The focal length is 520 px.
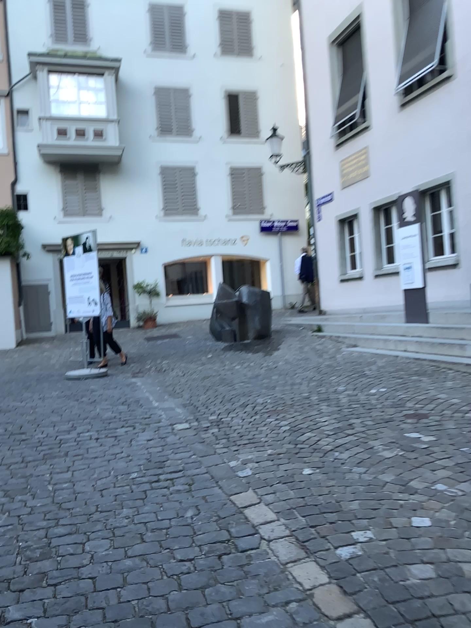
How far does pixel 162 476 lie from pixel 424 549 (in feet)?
5.74

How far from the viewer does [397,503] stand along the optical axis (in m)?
2.82

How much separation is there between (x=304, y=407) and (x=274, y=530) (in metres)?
2.32

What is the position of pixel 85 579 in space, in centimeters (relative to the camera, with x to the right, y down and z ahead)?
(-66, 120, 230)

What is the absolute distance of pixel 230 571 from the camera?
231 centimetres

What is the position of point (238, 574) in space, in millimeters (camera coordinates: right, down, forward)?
(15, 1170, 2285)

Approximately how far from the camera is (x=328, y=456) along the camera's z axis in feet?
11.8

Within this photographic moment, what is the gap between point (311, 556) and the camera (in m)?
2.38

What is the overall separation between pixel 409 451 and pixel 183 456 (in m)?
1.60

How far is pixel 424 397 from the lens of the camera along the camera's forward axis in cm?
480

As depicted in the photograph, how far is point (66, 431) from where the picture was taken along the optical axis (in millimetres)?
4645

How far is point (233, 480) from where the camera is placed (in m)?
3.32

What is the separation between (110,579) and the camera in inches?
90.2

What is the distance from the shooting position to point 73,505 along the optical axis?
3078mm

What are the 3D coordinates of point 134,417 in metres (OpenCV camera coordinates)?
(-0.95, 1.05, 4.98)
